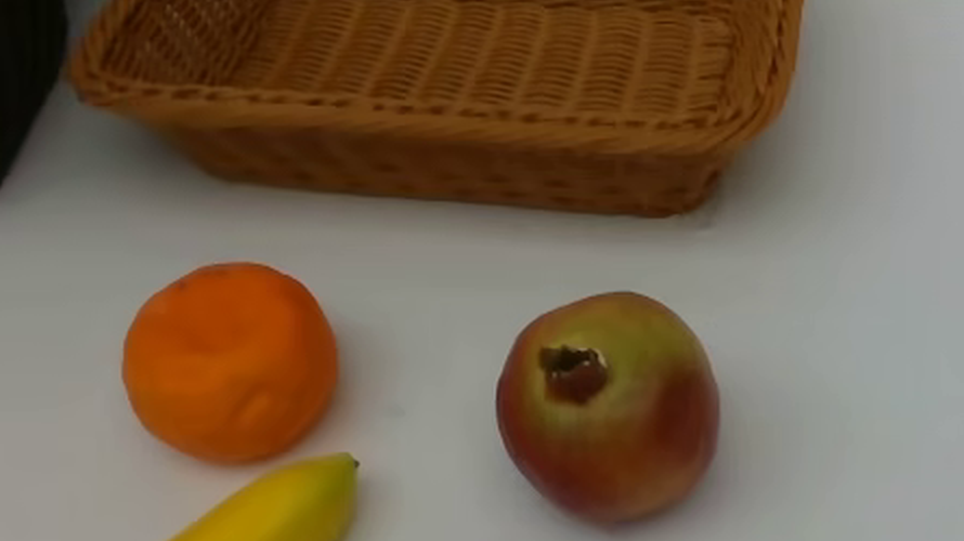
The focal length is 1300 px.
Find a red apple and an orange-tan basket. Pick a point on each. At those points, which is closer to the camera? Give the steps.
Red apple: at (605, 386), depth ~ 39.6 cm
Orange-tan basket: at (538, 40), depth ~ 64.6 cm
Compare the depths: 39.6 < 64.6
Closer: red apple
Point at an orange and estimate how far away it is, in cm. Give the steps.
Pixel: (230, 353)
Opposite edges: (135, 412), (323, 318)
Size in the image = sqrt((323 - 135)**2 + (412 - 318)**2) = 210 px
Real size ~ 7.2 cm
Depth = focal length * real size / size in the image = 1300 * 7.2 / 210 = 44.6 cm
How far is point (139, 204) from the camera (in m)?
0.59
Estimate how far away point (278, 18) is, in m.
0.67
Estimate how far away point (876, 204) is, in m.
0.55
